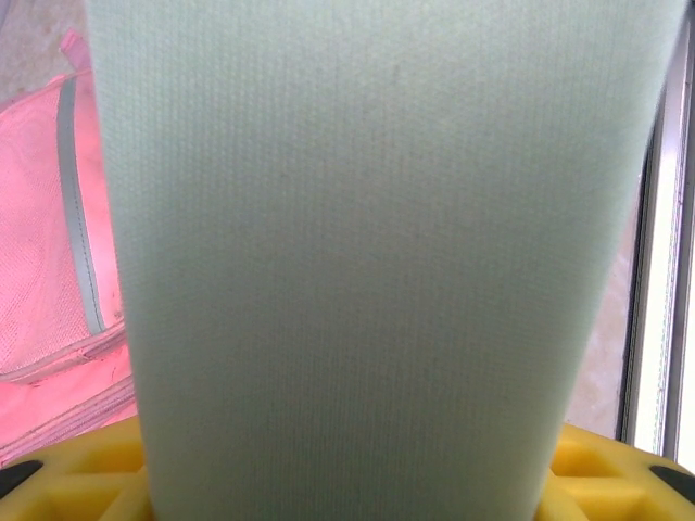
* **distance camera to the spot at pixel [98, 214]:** 0.256 m
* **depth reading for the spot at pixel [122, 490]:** 0.057 m
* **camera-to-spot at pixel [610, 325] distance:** 0.235 m
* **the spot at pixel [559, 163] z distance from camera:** 0.044 m
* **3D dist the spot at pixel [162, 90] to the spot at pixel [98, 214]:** 0.247 m
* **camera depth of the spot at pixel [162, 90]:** 0.044 m
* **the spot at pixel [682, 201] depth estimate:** 0.230 m
